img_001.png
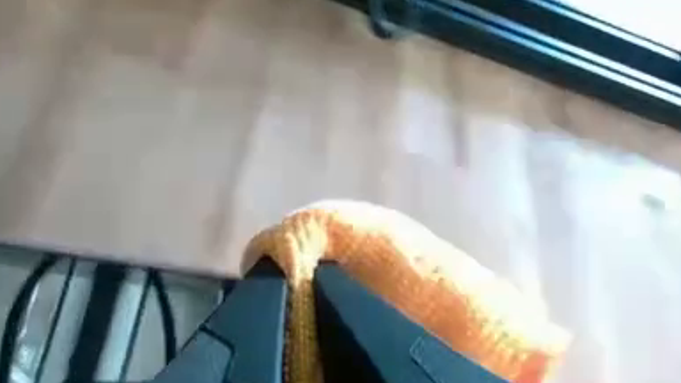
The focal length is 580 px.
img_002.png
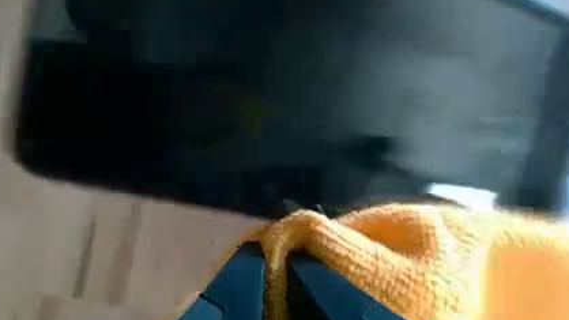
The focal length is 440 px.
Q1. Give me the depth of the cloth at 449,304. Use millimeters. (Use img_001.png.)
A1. 108mm

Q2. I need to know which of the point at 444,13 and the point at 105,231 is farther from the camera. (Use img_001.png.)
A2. the point at 444,13

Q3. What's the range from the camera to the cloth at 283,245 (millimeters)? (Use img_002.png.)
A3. 93mm

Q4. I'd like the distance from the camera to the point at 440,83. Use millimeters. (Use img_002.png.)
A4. 299mm

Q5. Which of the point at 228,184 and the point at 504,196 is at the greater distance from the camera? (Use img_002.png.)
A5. the point at 504,196

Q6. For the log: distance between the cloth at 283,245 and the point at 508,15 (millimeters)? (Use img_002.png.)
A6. 304mm

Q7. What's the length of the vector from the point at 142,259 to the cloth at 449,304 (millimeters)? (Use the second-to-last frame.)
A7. 174mm

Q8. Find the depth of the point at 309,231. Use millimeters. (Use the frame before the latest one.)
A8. 104mm

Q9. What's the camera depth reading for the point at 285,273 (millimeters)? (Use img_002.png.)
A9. 89mm

